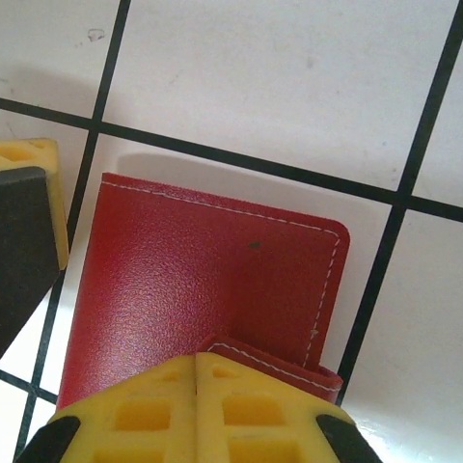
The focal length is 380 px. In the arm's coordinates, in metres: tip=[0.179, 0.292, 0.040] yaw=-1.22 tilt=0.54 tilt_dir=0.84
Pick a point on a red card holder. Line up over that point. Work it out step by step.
Red card holder: pixel (188, 265)
Spot straight below the gripper: (220, 341)
Error right in the image ~ -0.004 m
Error up in the image ~ 0.026 m
Image right, in the arm's axes = (cos(yaw), sin(yaw)) = (cos(-1.22), sin(-1.22)) = (0.344, -0.939)
Image up, in the arm's axes = (-sin(yaw), cos(yaw)) = (0.939, 0.344)
Move = error right * image right + error up * image up = -0.004 * (0.344, -0.939) + 0.026 * (0.939, 0.344) = (0.023, 0.013) m
New position = tip + move = (0.179, 0.292) + (0.023, 0.013) = (0.202, 0.305) m
Distance to move = sqrt(0.023**2 + 0.013**2) = 0.026 m
Lined up to begin with (within 0.02 m)? 0.026 >= 0.02, so no
